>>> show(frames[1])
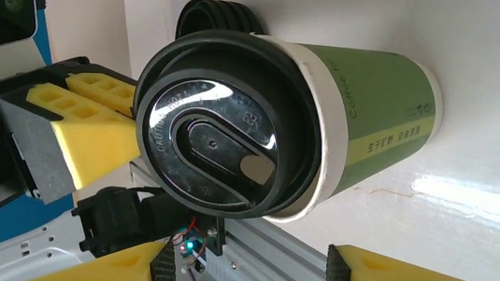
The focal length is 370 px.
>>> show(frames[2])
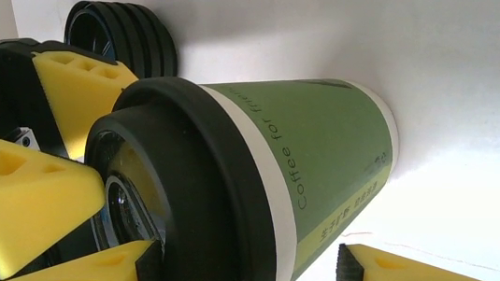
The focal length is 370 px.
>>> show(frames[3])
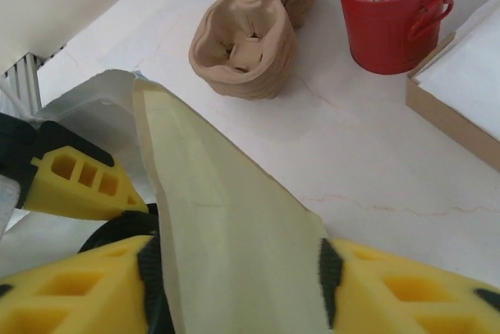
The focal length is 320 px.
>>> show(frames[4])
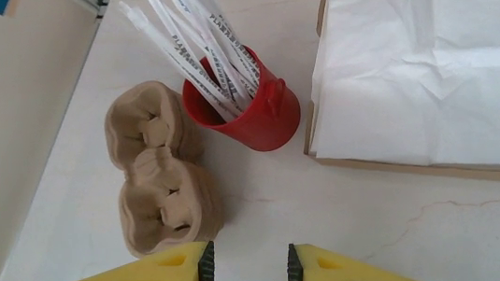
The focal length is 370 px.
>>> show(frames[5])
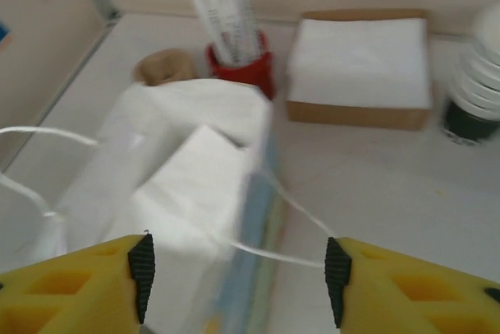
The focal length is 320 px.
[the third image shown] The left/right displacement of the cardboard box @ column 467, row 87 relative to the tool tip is 0.19 meters right.
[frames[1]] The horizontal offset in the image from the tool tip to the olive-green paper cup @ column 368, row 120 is 0.05 meters right.
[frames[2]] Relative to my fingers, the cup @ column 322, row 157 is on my right.
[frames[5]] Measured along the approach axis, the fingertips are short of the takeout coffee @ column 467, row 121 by 0.30 meters.
